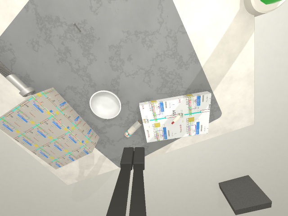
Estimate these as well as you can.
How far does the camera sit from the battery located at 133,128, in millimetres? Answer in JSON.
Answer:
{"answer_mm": 367}
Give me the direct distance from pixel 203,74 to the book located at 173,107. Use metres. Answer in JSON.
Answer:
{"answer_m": 0.126}
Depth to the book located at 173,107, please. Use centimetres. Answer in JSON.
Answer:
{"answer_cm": 33.6}
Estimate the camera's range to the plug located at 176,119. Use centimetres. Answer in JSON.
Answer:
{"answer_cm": 34.2}
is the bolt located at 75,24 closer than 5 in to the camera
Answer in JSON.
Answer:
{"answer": false}
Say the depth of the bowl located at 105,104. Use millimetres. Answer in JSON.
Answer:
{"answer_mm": 345}
